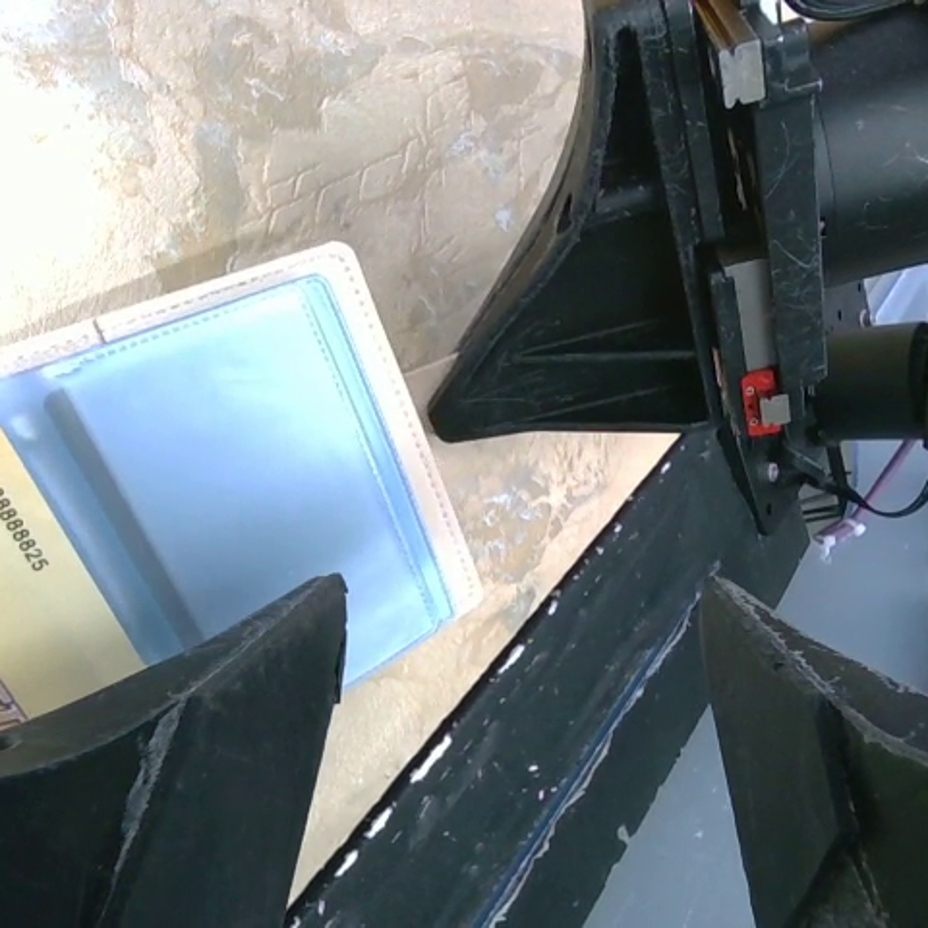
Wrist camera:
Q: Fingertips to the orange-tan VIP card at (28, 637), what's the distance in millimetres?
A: 95
